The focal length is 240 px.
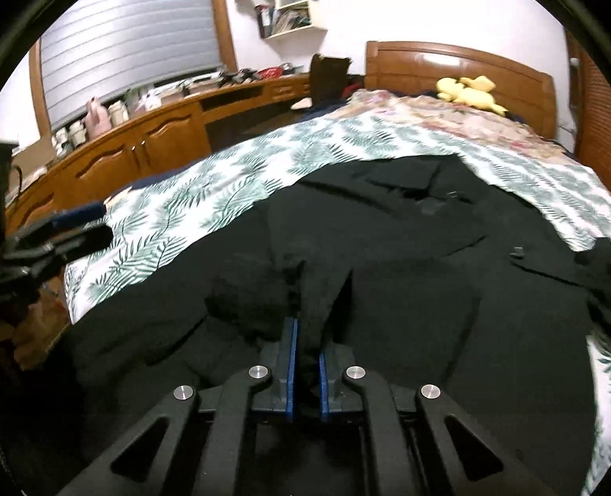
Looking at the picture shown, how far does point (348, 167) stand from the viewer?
1.362 ft

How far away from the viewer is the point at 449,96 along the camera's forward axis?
105.6 centimetres

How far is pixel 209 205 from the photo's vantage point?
0.404 m

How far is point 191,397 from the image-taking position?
0.208 feet

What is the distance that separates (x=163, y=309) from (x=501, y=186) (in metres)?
0.587

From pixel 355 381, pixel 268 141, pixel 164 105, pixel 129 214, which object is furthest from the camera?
pixel 164 105

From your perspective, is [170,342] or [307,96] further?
[307,96]

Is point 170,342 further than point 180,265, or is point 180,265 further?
point 180,265

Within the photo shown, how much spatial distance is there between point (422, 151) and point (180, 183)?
57.9 cm

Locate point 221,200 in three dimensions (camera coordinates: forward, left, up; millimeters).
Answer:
(413, 146, 85)

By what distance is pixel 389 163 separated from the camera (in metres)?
0.415

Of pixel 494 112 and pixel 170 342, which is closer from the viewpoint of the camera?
pixel 170 342

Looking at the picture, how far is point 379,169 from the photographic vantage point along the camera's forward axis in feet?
1.299

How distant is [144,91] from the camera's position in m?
1.039

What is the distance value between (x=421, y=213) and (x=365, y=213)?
0.078m

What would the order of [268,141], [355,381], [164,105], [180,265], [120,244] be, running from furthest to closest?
1. [164,105]
2. [268,141]
3. [120,244]
4. [180,265]
5. [355,381]

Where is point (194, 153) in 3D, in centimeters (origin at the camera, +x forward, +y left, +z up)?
(107.4, 53.9, 46.9)

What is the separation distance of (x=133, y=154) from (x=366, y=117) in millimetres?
965

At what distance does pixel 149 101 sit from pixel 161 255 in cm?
105.3

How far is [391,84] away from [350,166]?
4.704 ft

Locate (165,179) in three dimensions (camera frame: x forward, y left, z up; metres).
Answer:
(0.549, 0.358, 0.183)

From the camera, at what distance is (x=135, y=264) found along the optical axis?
28.8 centimetres

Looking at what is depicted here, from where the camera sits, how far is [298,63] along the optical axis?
5.476 feet
